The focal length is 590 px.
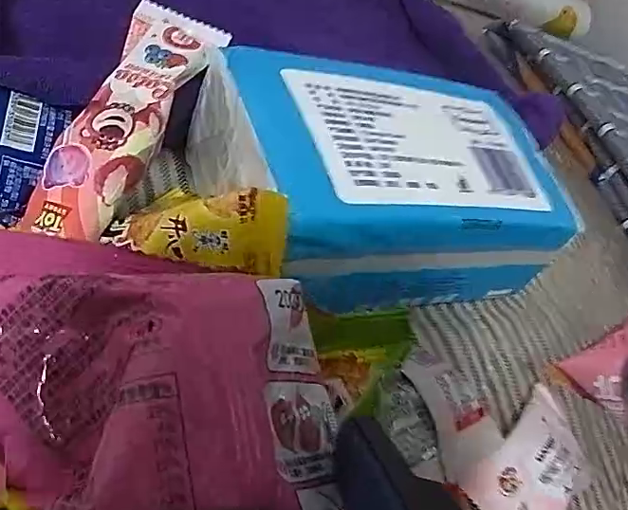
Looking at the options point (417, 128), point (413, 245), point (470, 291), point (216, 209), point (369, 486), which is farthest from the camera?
point (470, 291)

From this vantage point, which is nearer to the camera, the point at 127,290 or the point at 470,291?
the point at 127,290

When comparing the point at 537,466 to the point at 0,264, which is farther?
the point at 537,466

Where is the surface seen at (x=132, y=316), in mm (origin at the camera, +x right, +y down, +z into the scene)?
(-34, 12, 106)

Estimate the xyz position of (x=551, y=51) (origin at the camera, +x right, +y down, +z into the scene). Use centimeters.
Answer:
(22.1, -17.5, 46.8)

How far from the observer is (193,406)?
10.4 cm

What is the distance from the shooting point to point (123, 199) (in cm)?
17.8

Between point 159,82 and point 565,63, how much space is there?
0.406 m

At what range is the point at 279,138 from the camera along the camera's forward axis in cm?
18.5

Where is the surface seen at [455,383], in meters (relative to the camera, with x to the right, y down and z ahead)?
(0.050, 0.043, 0.195)

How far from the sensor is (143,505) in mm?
92

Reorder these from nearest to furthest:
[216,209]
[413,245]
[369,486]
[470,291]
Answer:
1. [369,486]
2. [216,209]
3. [413,245]
4. [470,291]

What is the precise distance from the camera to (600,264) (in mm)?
356

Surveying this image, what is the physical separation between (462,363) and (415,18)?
0.887 feet

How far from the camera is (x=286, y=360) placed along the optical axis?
119 millimetres

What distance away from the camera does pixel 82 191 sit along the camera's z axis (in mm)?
169

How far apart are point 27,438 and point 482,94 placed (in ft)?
0.826

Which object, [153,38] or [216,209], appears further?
[153,38]

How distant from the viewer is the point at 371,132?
0.207 meters

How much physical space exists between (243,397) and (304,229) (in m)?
0.072

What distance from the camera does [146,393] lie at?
10.1 centimetres

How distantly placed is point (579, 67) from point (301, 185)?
44.5 centimetres

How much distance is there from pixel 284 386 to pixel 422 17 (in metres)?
0.360
